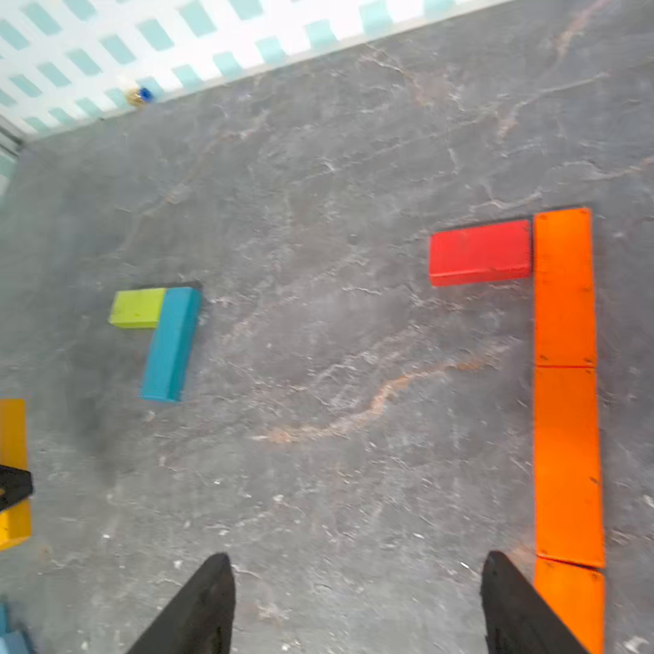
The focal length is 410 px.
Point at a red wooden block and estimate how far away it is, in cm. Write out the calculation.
Position in the image: (479, 252)
Edge pixels: (429, 258), (531, 248)
Span in the image = sqrt((531 - 429)^2 + (258 - 248)^2) = 102 px
Physical span: about 6.1 cm
Depth = focal length * physical span / span in the image = 410 * 6.1 / 102 = 24.5 cm
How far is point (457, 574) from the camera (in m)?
0.220
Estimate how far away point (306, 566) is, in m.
0.253
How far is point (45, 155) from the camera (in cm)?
54.6
